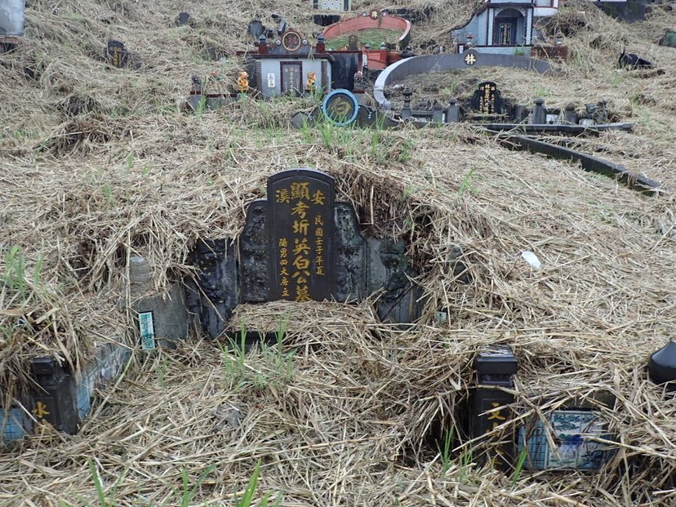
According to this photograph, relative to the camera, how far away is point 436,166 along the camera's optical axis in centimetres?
542

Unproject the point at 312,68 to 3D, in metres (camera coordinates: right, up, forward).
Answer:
(-0.51, 3.64, 11.78)

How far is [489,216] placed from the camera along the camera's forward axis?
14.6 ft

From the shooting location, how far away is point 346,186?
15.0ft

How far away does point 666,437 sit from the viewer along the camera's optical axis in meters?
2.53

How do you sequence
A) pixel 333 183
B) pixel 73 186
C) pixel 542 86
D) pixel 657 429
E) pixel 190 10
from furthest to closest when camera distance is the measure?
1. pixel 190 10
2. pixel 542 86
3. pixel 73 186
4. pixel 333 183
5. pixel 657 429

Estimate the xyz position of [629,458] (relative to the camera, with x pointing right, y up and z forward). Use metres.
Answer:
(1.30, -0.91, 2.67)

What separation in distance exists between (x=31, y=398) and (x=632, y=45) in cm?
2179

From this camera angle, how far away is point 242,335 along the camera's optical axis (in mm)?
3736

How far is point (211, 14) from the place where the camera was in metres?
21.2

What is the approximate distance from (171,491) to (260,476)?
0.41 meters

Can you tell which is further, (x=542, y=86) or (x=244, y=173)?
(x=542, y=86)

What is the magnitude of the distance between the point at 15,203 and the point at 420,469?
12.8 feet

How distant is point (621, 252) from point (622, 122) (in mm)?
6048

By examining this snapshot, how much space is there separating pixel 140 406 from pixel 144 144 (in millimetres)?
3774

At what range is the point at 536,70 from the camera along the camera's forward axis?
16706mm

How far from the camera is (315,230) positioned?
4.31 metres

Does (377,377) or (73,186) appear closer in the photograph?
(377,377)

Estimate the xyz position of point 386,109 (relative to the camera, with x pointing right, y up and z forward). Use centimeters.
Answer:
(81, 238, 991)

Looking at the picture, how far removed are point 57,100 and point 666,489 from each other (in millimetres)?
11315

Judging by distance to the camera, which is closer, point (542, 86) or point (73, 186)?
point (73, 186)

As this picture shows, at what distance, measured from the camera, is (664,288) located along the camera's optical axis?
3.88 meters

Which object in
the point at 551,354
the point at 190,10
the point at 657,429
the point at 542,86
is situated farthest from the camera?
the point at 190,10
